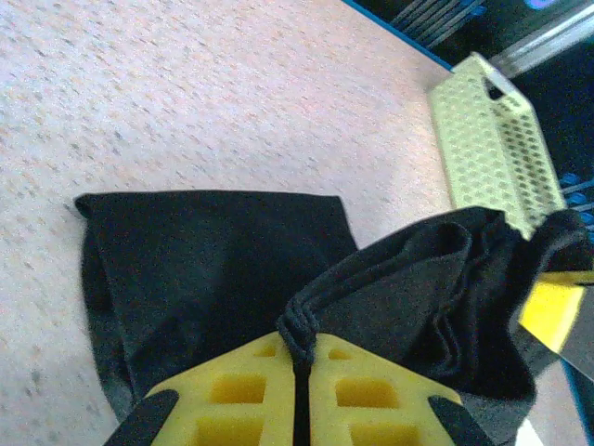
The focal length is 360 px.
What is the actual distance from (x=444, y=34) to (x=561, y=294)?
1.939 feet

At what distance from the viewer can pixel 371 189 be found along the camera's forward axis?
0.39m

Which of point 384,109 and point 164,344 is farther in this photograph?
point 384,109

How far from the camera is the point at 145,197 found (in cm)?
22.4

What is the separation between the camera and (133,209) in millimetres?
215

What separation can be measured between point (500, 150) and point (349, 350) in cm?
46.5

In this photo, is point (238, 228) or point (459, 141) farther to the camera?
point (459, 141)

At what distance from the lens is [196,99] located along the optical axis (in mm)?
275

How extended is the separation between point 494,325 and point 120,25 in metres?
0.30

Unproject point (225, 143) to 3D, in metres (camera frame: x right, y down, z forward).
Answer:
(-0.056, -0.061, 0.281)

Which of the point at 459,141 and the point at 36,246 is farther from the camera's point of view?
the point at 459,141

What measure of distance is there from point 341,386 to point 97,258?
0.17m

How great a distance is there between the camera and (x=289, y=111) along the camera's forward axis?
0.34 m

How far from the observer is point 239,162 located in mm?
285

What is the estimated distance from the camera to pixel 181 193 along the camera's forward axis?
0.24 m

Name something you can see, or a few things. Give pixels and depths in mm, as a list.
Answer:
- fabric (299, 343): 82 mm
- basket (492, 139): 465 mm

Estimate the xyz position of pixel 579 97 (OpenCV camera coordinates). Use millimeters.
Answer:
(497, -220, 628)

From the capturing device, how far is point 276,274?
256mm
